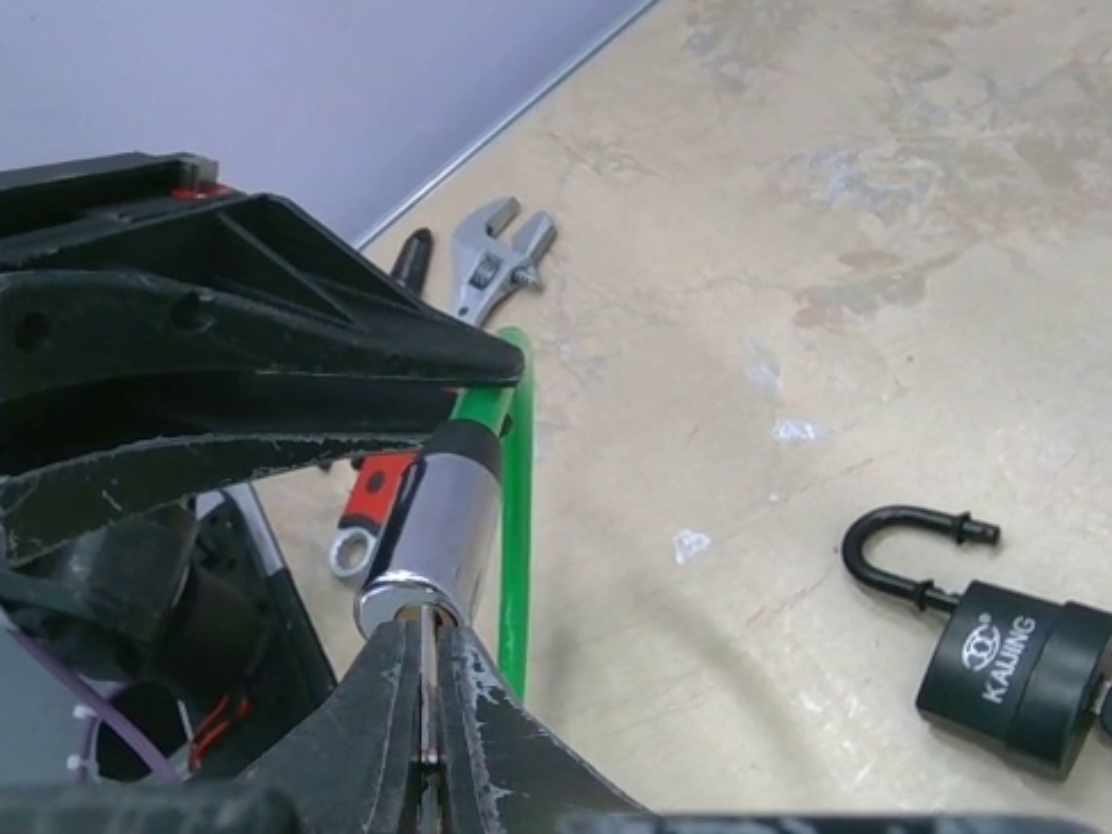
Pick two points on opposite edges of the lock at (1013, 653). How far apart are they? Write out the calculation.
True size ≈ 5.4 cm
Endpoints: (957, 731), (1051, 602)
Size in the image = sqrt((1051 - 957)^2 + (731 - 602)^2) = 160 px
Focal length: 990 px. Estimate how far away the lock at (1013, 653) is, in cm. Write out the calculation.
Depth = focal length * true size / size in the image = 990 * 5.4 / 160 = 33.4 cm
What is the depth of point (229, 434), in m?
0.216
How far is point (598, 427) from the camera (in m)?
0.498
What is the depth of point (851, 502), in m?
0.412
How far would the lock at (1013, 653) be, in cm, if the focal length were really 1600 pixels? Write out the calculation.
Depth = focal length * true size / size in the image = 1600 * 5.4 / 160 = 54.0 cm
